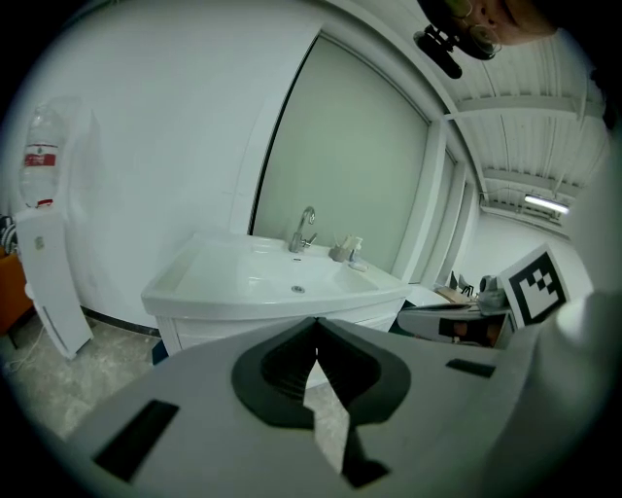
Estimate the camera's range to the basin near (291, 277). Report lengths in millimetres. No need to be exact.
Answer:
738 mm.
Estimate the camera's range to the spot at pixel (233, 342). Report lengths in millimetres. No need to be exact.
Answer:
67 mm.
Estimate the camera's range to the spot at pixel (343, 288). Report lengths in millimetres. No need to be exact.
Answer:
780 mm.
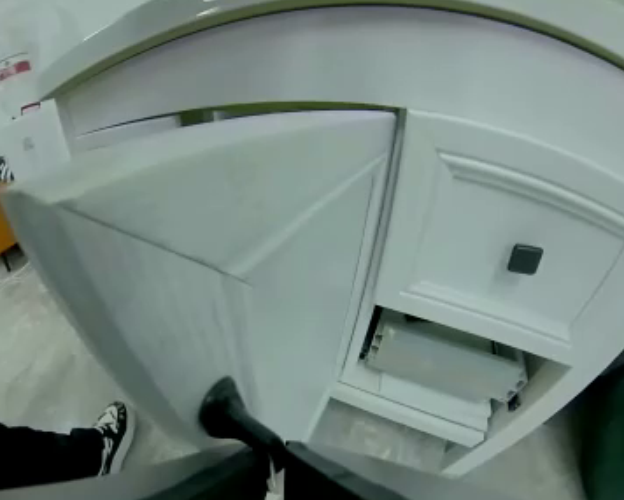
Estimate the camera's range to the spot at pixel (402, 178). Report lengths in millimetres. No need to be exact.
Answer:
256 mm.
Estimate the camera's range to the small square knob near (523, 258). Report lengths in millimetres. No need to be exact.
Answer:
229 mm.
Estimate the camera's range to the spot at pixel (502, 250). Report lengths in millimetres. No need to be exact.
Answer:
244 mm.
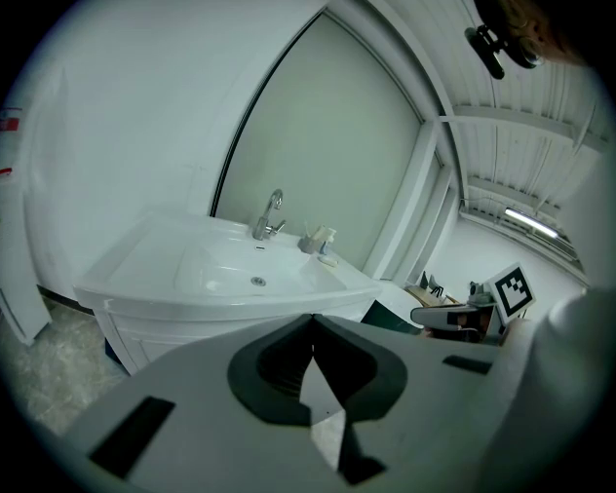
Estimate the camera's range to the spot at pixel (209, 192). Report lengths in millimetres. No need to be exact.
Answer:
562 mm.
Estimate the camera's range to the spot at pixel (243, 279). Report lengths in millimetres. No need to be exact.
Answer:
593 mm.
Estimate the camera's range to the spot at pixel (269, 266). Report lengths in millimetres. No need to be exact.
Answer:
698 mm.
